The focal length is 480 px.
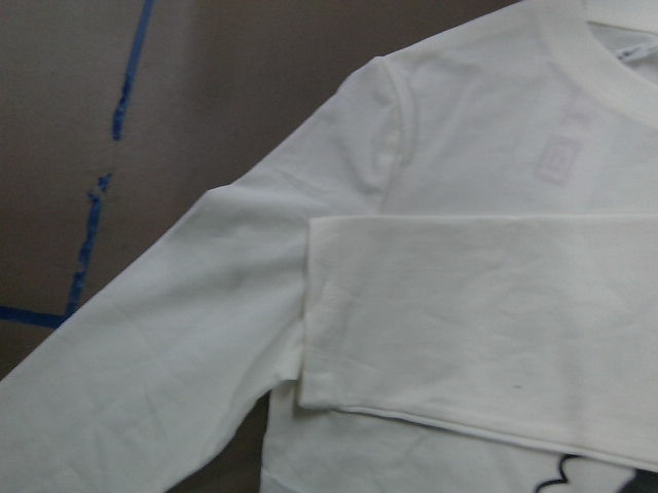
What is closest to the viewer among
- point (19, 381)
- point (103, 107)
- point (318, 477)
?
point (318, 477)

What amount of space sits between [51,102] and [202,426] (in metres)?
0.295

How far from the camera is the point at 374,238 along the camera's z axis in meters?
0.299

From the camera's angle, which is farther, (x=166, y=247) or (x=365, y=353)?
(x=166, y=247)

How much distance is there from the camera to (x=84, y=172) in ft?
1.215

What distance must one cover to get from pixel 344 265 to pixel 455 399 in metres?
0.101

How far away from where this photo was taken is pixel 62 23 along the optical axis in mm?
414

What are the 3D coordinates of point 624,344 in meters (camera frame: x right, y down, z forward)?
(0.156, 0.053, 0.252)

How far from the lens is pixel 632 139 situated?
27.4cm

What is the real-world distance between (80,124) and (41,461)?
253mm

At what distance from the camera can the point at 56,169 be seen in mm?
378

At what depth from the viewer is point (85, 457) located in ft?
1.040

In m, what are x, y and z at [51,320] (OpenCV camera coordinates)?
(-0.205, 0.056, 0.349)

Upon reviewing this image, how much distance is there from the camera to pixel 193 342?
0.315 meters

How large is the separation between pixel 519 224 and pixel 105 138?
12.23 inches

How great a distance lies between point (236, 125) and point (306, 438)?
0.712 feet

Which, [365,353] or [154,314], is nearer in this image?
[365,353]

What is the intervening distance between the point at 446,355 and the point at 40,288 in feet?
0.981

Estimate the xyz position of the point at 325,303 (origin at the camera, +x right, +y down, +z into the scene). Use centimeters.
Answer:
(-0.3, 3.7, 29.8)

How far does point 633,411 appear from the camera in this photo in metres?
0.244

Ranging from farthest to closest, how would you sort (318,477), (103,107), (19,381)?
(103,107) > (19,381) > (318,477)

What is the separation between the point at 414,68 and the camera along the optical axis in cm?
31.7
